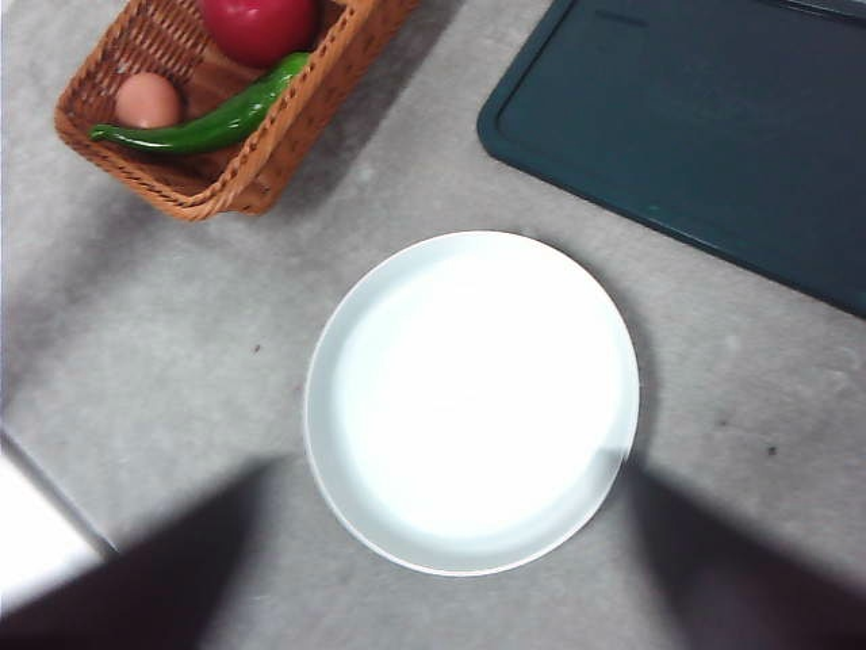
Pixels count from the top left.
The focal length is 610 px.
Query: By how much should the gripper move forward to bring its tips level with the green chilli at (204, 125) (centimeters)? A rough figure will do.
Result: 34 centimeters
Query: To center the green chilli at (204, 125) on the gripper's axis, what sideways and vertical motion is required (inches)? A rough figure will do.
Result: 6 inches to the left, 2 inches up
